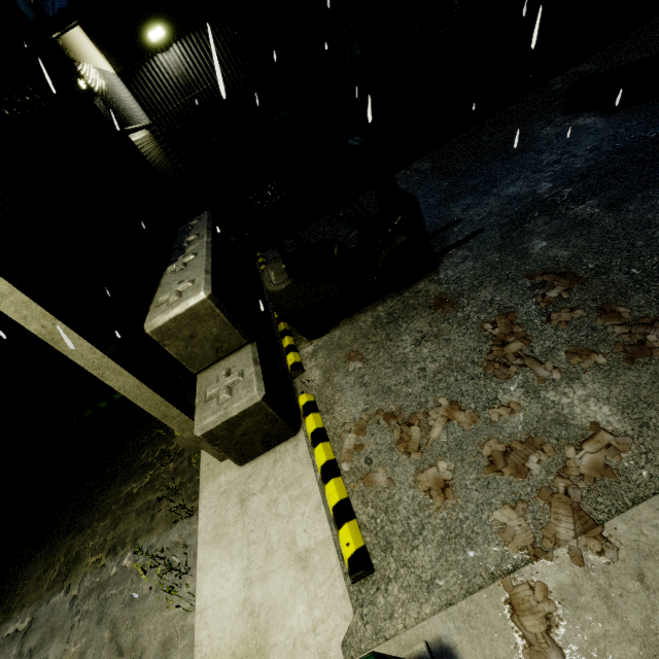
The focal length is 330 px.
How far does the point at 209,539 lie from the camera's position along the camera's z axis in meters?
3.91

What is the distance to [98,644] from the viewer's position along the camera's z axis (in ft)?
13.1

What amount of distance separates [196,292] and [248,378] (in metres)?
1.24

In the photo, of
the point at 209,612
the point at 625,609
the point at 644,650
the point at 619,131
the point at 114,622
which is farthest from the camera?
the point at 619,131

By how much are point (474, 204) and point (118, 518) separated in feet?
27.3

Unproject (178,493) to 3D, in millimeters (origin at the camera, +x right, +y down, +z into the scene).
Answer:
(-2336, 2543, 5102)

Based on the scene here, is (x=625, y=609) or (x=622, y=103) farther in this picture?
(x=622, y=103)

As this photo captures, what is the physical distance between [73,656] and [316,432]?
4.03m

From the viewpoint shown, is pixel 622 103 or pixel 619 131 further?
pixel 622 103

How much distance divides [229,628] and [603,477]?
3.63m

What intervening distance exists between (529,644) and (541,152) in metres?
7.58

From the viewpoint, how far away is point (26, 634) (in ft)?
15.0

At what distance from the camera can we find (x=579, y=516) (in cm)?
256

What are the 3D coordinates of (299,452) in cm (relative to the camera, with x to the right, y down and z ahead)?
(-39, 157, 421)

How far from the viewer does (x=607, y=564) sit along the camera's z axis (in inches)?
87.5

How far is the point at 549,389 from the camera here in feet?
10.9

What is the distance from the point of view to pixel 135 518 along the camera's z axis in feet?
17.2

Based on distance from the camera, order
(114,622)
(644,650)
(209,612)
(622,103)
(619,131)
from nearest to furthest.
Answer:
(644,650)
(209,612)
(114,622)
(619,131)
(622,103)

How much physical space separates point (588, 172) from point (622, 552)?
5667mm

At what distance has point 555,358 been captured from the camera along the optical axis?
351 cm

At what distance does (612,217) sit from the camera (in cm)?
452

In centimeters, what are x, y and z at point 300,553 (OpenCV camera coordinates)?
(-30, 228, 336)

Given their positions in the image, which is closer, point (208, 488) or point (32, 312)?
point (32, 312)
